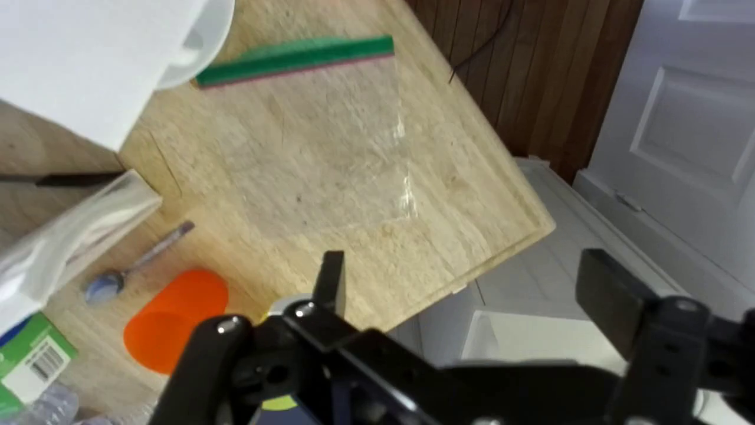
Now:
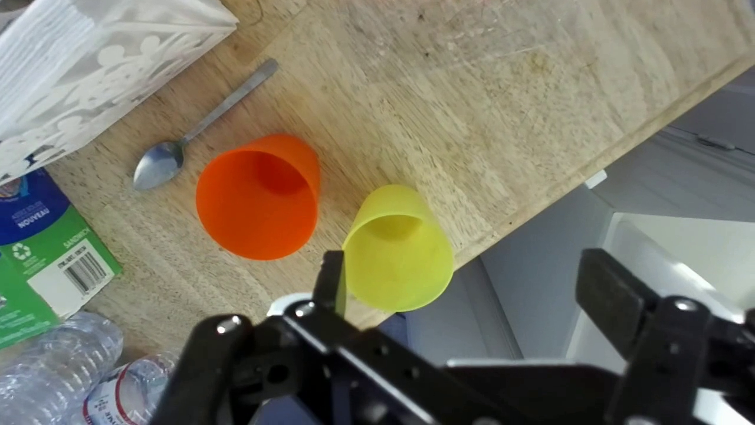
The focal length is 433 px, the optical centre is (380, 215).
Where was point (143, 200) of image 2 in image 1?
[94, 308]
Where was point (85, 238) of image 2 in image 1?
[47, 335]
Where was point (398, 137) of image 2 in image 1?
[288, 273]
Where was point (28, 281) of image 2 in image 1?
[2, 380]
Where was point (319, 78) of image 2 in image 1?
[226, 233]
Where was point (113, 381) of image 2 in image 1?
out of view
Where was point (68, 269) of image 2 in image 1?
[33, 364]
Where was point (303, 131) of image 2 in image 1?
[215, 266]
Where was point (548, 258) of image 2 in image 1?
[445, 320]
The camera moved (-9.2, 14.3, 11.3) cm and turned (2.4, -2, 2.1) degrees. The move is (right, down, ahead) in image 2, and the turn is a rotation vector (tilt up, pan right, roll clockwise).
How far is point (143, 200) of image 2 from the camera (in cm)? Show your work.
In image 1: (94, 308)
Lens distortion: small
Corrected for the turn = (94, 308) rotated by (-2.4, 2, -2.1) degrees = (116, 335)
Shift in y = 335 - 200 = 135 px
Pixels from centre = 335 - 215 = 120 px
Depth = (focal length * move down - pixels from centre * move ahead) / shift = (433 * 14.3 - 120 * 11.3) / 135 = (6191.9 - 1356) / 135 = 4835.9 / 135 = 35.8 cm
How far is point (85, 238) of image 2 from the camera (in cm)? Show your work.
In image 1: (47, 335)
Lens distortion: small
Corrected for the turn = (47, 335) rotated by (-2.4, 2, -2.1) degrees = (71, 363)
Shift in y = 363 - 238 = 125 px
Pixels from centre = 363 - 215 = 148 px
Depth = (focal length * move down - pixels from centre * move ahead) / shift = (433 * 14.3 - 148 * 11.3) / 125 = (6191.9 - 1672.4) / 125 = 4519.5 / 125 = 36.2 cm
